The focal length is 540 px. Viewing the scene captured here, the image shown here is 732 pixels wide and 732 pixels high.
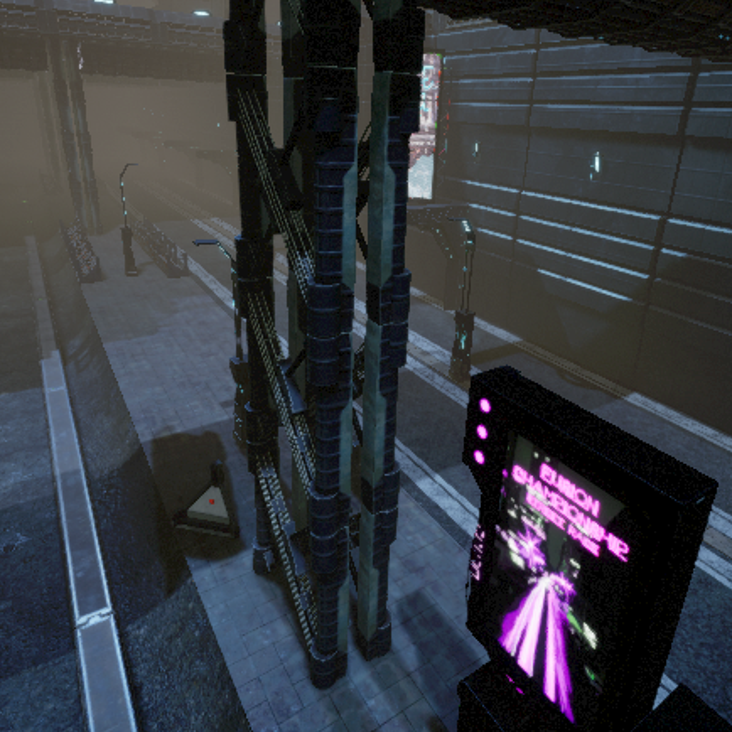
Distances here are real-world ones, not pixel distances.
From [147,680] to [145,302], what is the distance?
58.5 ft

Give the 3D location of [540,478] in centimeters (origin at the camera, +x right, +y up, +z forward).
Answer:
(169, -104, 527)

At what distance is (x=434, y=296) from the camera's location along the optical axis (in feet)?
87.9

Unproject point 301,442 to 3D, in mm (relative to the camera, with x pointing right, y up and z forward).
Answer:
(-919, -1055, 8040)

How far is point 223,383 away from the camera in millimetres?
18185

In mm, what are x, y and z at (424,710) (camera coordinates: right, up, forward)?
(925, -5215, 8947)

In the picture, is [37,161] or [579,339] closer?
[579,339]

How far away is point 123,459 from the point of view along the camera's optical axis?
15.5 m

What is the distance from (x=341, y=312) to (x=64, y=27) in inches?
1373

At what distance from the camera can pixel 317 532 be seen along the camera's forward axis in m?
7.81

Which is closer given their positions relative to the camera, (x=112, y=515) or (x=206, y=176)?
(x=112, y=515)

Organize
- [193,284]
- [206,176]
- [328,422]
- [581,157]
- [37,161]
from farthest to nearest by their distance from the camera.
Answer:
[37,161]
[206,176]
[193,284]
[581,157]
[328,422]

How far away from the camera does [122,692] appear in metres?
9.60

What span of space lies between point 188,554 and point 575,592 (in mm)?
8695

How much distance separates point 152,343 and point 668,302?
59.5 ft

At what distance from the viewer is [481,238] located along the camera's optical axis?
2265 cm

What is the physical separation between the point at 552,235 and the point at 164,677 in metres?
17.2

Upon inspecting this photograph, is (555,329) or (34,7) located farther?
(34,7)

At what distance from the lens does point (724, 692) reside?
361 inches

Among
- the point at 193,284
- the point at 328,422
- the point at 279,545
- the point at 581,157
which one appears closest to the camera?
the point at 328,422

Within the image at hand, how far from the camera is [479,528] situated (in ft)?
20.1

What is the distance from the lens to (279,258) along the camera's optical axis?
32353 millimetres

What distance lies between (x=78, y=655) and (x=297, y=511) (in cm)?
425
